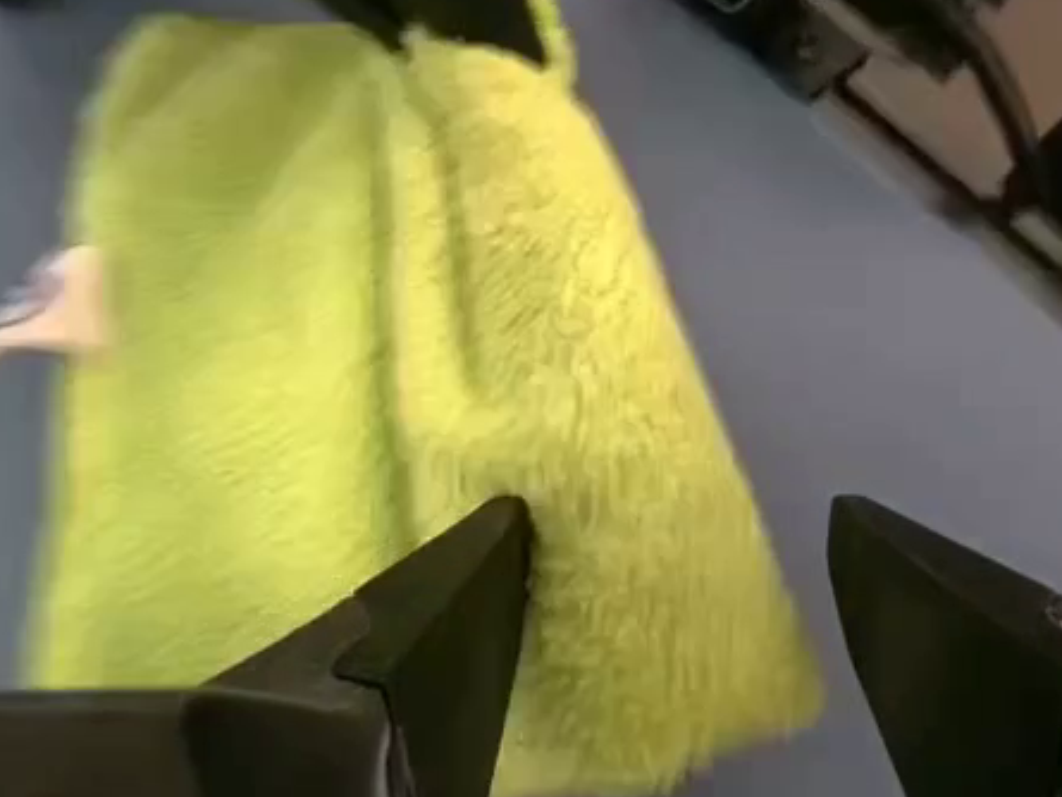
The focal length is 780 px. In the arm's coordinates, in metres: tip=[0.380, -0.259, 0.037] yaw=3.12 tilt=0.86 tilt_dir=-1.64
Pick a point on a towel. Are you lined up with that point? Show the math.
Towel: at (282, 404)
Spot straight below the gripper: (673, 547)
Error right in the picture ~ -0.069 m
Error up in the picture ~ 0.033 m
Picture right, in the arm's axes = (cos(yaw), sin(yaw)) = (cos(3.12), sin(3.12)) = (-1.000, 0.022)
Picture up, in the arm's axes = (-sin(yaw), cos(yaw)) = (-0.022, -1.000)
Move = error right * picture right + error up * picture up = -0.069 * (-1.000, 0.022) + 0.033 * (-0.022, -1.000) = (0.068, -0.035) m
Target = tip + move = (0.380, -0.259) + (0.068, -0.035) = (0.448, -0.294) m
Distance to move = sqrt(0.068**2 + (-0.035)**2) = 0.076 m
Lined up (within 0.02 m)? 0.076 >= 0.02, so no
